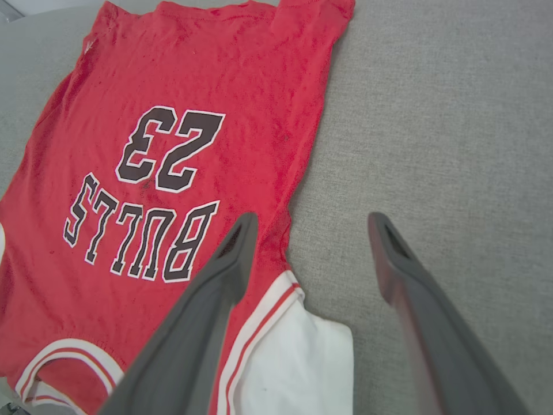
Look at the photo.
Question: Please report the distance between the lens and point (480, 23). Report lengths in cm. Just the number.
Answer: 22.5

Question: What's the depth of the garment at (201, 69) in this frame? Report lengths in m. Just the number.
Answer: 0.297

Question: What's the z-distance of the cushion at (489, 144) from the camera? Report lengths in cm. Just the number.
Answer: 18.6

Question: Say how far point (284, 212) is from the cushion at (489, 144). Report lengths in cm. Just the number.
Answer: 16.0

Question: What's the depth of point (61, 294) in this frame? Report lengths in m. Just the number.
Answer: 0.269

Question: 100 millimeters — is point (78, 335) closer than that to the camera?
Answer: no

